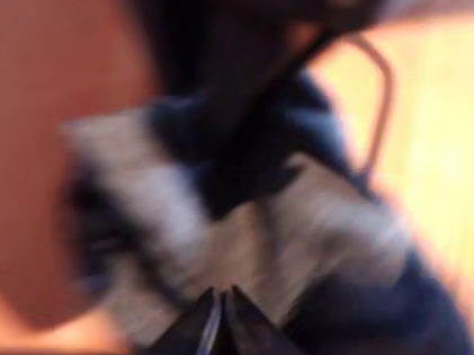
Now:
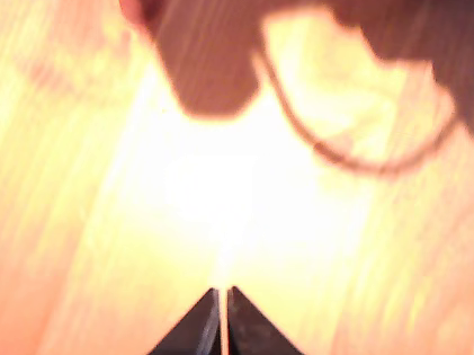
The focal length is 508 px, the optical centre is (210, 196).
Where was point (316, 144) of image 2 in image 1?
hidden
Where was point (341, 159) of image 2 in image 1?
hidden
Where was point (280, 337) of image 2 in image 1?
on the gripper
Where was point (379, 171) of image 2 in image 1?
hidden
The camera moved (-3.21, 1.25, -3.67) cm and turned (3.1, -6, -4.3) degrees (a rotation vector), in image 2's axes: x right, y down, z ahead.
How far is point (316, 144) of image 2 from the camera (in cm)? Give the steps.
Match in image 1: hidden, so can't triangulate
Depth ≈ 18.7 cm
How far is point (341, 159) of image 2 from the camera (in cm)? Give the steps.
Match in image 1: hidden, so can't triangulate
Depth ≈ 18.6 cm
